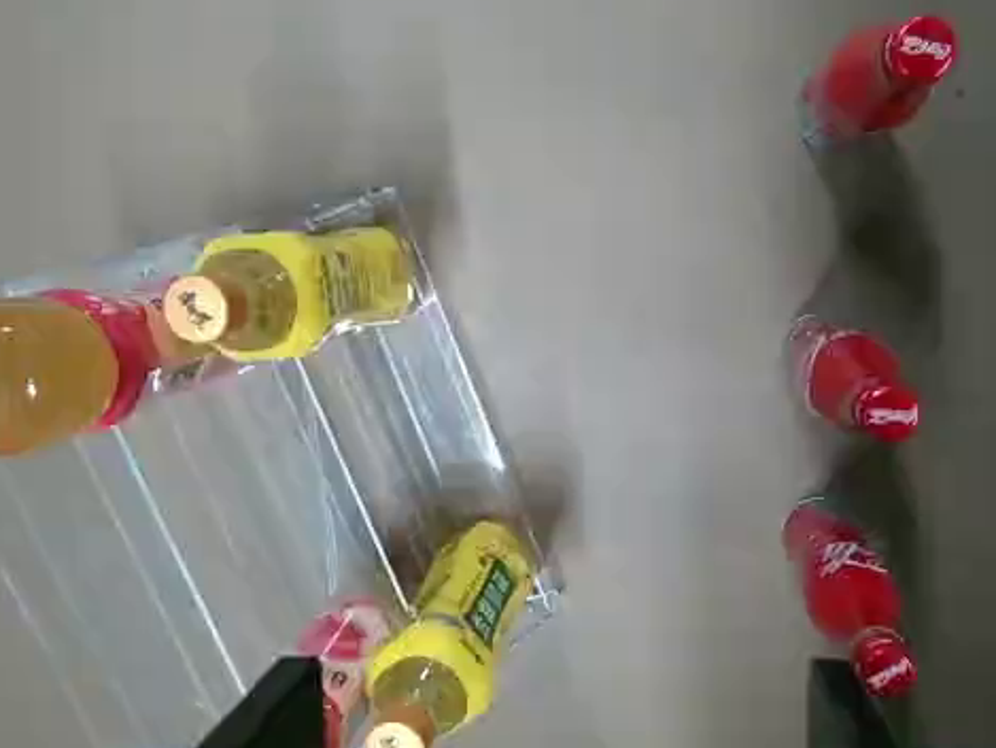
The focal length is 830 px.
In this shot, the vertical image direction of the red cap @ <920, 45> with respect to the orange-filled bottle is up.
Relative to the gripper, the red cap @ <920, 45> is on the right.
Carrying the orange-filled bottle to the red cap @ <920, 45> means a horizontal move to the right in the frame.
